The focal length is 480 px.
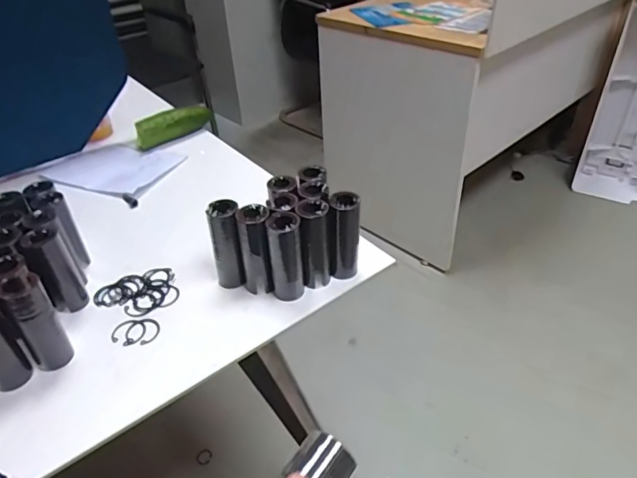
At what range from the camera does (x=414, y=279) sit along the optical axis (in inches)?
64.26

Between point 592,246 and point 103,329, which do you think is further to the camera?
point 592,246

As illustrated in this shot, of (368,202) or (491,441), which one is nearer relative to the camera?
(491,441)

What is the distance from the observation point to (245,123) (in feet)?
8.243

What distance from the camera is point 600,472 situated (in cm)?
105.0

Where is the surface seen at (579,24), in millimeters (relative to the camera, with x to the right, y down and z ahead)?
(802, -658, 1486)

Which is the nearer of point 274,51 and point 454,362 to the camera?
point 454,362

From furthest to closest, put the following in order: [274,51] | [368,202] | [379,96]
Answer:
[274,51]
[368,202]
[379,96]

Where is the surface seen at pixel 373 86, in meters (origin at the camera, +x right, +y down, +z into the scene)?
(0.173, -0.482, 1.528)

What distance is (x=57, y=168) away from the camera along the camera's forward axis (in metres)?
0.794

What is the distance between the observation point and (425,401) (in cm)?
122.7

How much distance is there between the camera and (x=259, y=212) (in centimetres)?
52.0

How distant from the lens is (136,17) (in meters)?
2.311

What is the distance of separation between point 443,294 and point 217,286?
3.874 feet

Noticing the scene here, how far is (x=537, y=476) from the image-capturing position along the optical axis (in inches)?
41.32

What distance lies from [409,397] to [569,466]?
1.227ft

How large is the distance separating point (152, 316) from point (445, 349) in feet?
3.442

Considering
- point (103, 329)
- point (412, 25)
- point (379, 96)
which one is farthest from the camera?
point (379, 96)

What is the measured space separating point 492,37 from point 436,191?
0.520m

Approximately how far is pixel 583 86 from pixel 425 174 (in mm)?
801

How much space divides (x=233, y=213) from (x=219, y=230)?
0.025m

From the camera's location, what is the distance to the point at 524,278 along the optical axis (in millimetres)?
1678

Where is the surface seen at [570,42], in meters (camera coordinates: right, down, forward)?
(0.780, -0.610, 1.501)
